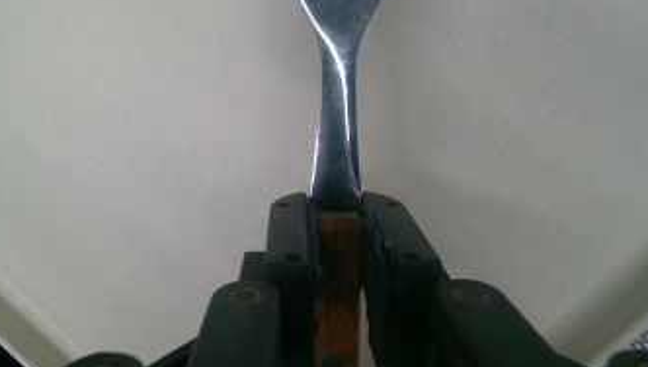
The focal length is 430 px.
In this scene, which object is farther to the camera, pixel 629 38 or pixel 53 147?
pixel 53 147

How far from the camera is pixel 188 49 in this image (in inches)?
5.49

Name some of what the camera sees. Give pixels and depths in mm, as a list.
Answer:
- fork (336,77): 96 mm
- tray (81,116): 149 mm

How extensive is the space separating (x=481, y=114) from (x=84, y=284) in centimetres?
15.3

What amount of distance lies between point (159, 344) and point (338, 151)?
0.11m

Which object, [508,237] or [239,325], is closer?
[239,325]

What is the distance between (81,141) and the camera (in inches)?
5.91

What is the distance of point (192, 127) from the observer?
0.14 metres

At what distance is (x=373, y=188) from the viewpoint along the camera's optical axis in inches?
5.29

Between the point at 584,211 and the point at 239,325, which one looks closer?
the point at 239,325

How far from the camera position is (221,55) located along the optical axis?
138 millimetres

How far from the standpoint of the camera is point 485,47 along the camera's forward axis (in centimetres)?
12.4

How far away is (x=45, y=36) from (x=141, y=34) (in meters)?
0.04

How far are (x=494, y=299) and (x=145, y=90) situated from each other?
126 mm

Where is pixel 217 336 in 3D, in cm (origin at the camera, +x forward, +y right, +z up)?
(5.9, -1.5, -2.2)

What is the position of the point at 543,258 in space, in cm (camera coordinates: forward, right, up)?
(12.7, 6.4, -2.2)

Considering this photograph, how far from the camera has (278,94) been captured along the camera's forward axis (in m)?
0.14

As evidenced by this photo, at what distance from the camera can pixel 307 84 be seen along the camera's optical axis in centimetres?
13.4
